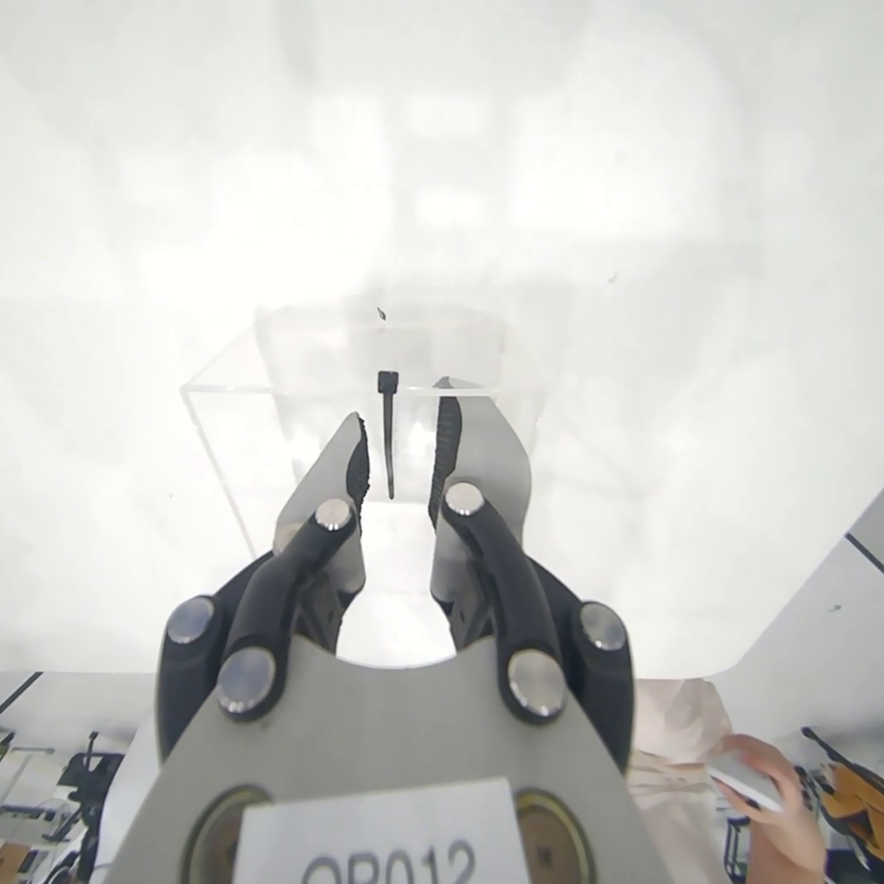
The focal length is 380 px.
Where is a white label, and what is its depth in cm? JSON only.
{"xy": [455, 833], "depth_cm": 4.4}
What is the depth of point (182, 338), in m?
0.132
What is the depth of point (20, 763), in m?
2.627
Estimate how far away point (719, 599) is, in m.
0.207
